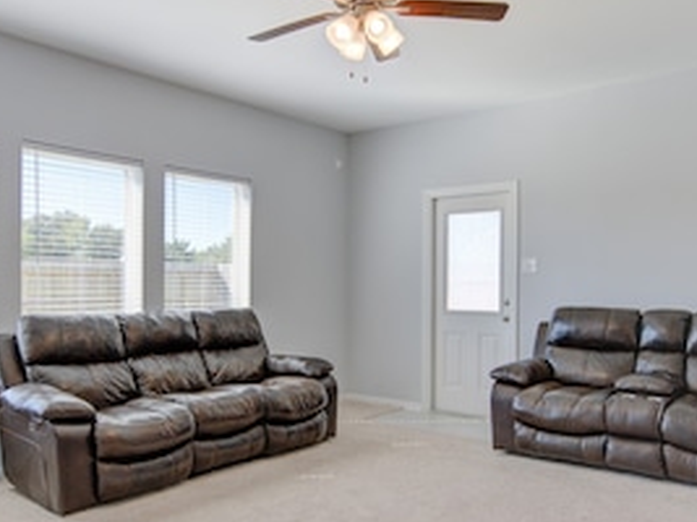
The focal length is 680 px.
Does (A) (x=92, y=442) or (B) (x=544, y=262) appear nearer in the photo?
(A) (x=92, y=442)

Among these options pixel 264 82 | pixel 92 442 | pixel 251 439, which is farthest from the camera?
pixel 264 82

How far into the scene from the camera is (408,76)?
17.2ft

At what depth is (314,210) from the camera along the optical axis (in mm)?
6801

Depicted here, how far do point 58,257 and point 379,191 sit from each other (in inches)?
129

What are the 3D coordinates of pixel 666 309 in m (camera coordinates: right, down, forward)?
(2.35, 0.37, 5.09)

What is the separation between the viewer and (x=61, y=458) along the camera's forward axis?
343 centimetres

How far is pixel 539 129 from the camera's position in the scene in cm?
593

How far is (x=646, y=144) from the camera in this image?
5.36 meters

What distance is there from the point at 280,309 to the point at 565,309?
101 inches

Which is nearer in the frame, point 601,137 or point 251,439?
point 251,439

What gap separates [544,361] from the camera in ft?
16.6

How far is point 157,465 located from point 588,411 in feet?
8.84

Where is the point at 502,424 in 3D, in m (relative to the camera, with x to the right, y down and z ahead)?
(1.09, 1.17, 4.82)

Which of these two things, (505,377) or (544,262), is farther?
(544,262)

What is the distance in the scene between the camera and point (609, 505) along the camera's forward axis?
371 centimetres

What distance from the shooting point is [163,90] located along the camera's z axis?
5390mm

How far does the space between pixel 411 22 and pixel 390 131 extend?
2779mm

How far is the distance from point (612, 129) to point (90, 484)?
180 inches

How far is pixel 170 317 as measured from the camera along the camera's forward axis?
4.96 meters

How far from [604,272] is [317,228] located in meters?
2.73

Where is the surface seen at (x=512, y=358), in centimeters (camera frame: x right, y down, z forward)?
(142, 86, 593)

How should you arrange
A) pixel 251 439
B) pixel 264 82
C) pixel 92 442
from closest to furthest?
pixel 92 442 < pixel 251 439 < pixel 264 82
